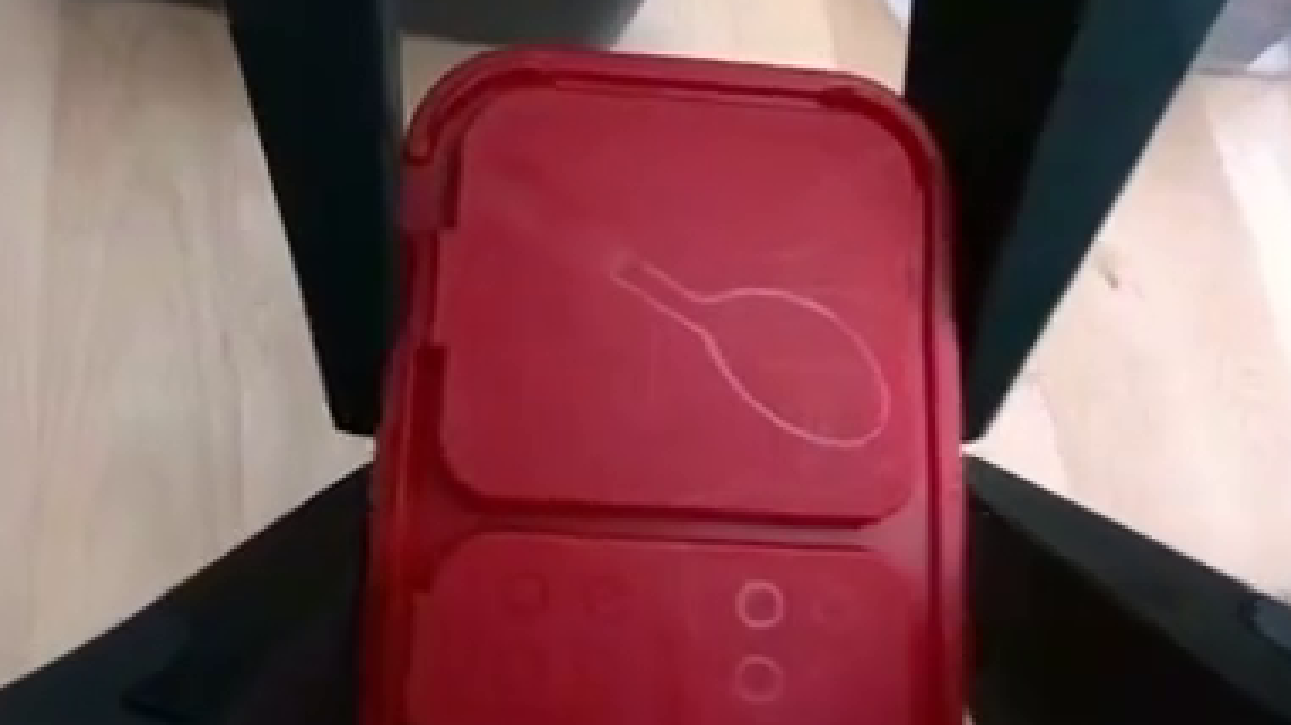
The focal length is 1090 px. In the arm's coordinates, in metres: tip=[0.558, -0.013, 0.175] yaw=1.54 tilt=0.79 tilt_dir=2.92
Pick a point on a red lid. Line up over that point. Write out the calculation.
Red lid: at (659, 445)
Where the gripper would land: (665, 499)
Gap right in the image ≈ -0.008 m
Gap up in the image ≈ -0.003 m
Image right, in the arm's axes = (cos(yaw), sin(yaw)) = (cos(1.54), sin(1.54)) = (0.031, 1.000)
Image up, in the arm's axes = (-sin(yaw), cos(yaw)) = (-1.000, 0.031)
Move = gap right × image right + gap up × image up = -0.008 × (0.031, 1.000) + (-0.003) × (-1.000, 0.031) = (0.003, -0.008) m
Goal = tip + move = (0.558, -0.013) + (0.003, -0.008) = (0.561, -0.021) m
Length of the move = √(0.003² + (-0.008)²) = 0.009 m
Already lined up (within 0.02 m)? 0.009 < 0.02, so yes
